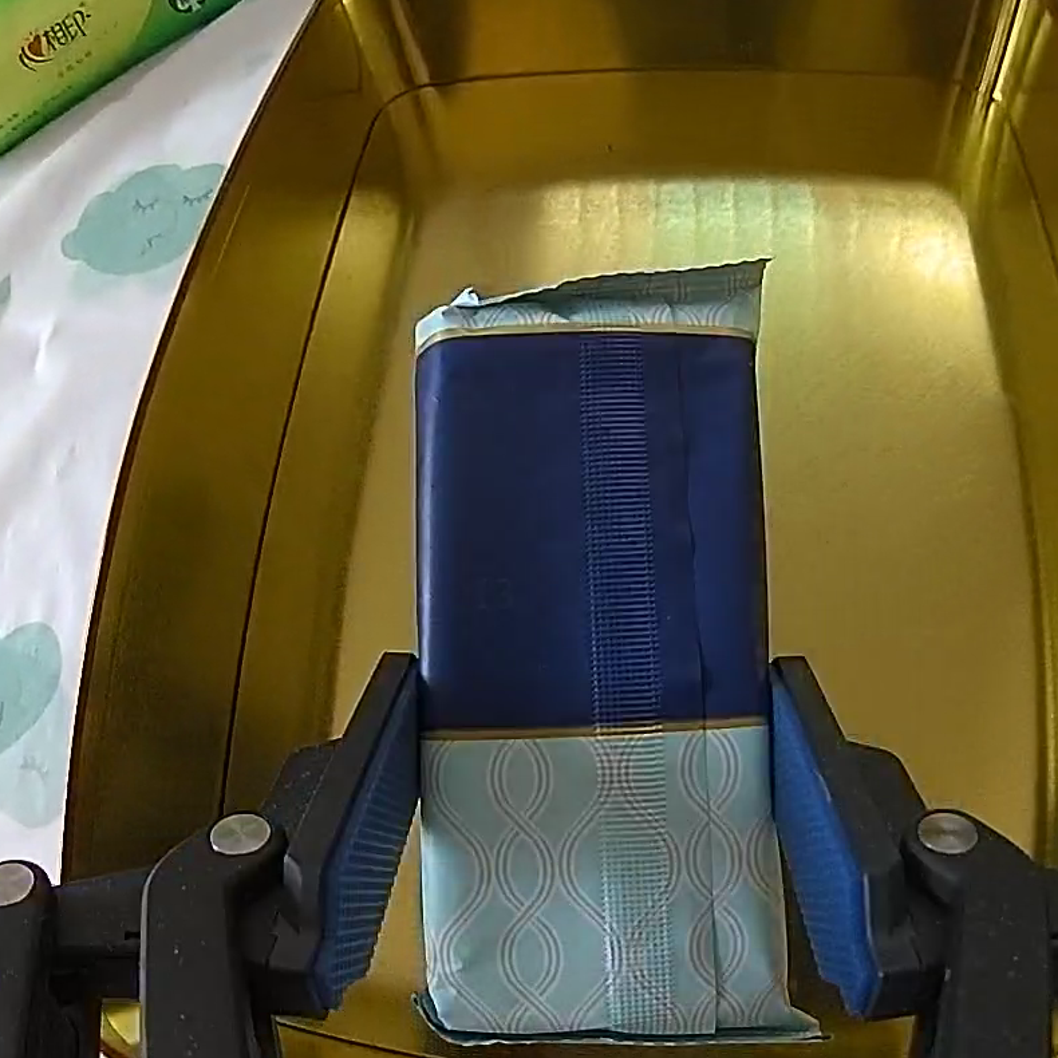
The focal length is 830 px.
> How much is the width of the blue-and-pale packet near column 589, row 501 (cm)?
4.8 cm
